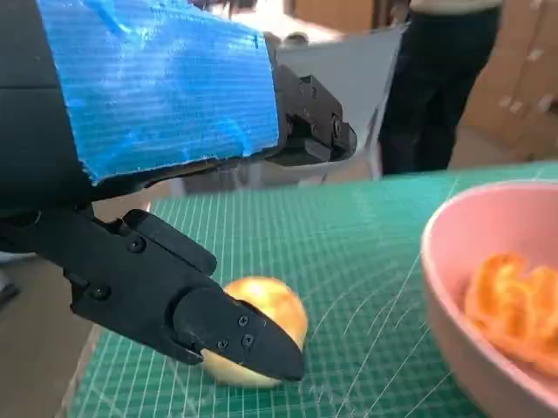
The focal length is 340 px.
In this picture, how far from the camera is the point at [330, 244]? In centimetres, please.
Depth: 34.0 centimetres.
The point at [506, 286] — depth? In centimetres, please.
Roughly 22.1 centimetres from the viewpoint.
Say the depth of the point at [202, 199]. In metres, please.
Roughly 0.421 metres.
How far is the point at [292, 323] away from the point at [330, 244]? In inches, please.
Estimated: 5.2 inches.
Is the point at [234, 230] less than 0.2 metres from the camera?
nope
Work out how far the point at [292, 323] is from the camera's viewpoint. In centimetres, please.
It's roughly 22.3 centimetres from the lens.
